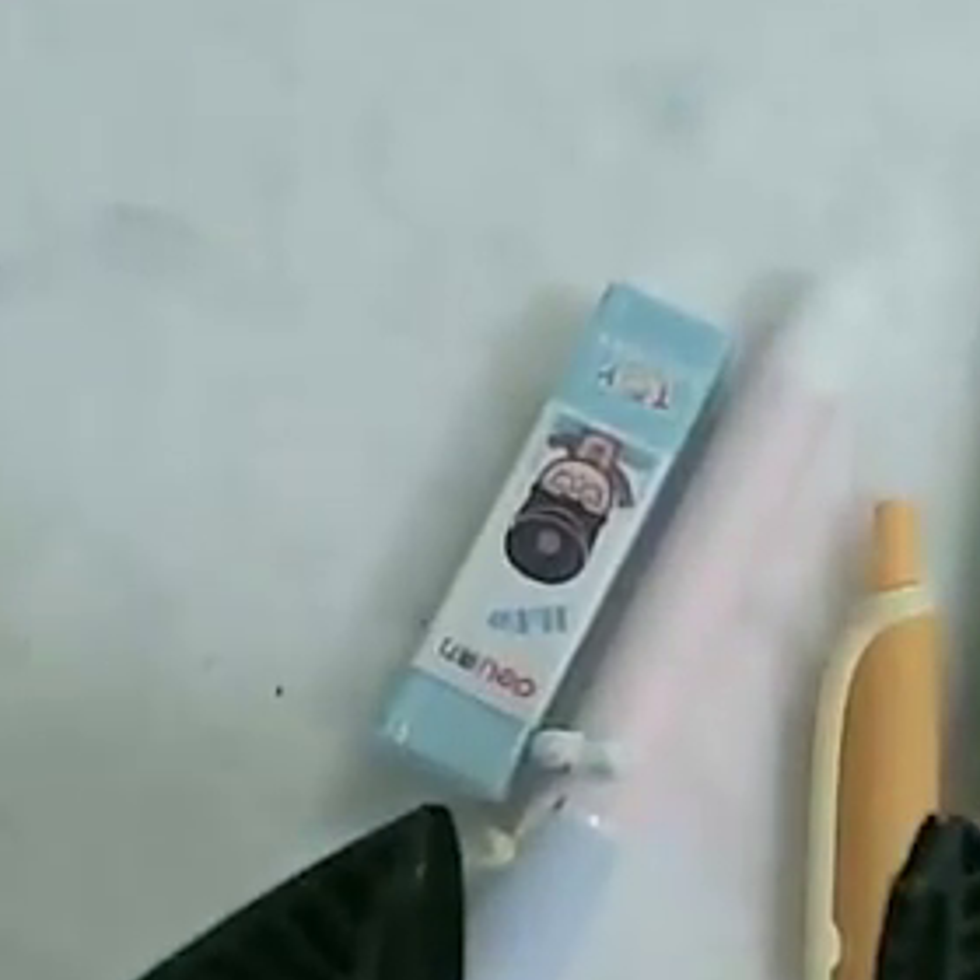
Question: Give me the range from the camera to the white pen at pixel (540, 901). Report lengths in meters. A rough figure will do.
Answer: 0.18 m.

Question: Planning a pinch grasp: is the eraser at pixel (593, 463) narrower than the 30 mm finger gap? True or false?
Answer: True.

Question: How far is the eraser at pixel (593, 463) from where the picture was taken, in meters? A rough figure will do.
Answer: 0.18 m.

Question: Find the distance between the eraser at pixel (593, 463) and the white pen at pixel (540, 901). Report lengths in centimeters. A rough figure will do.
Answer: 5 cm.

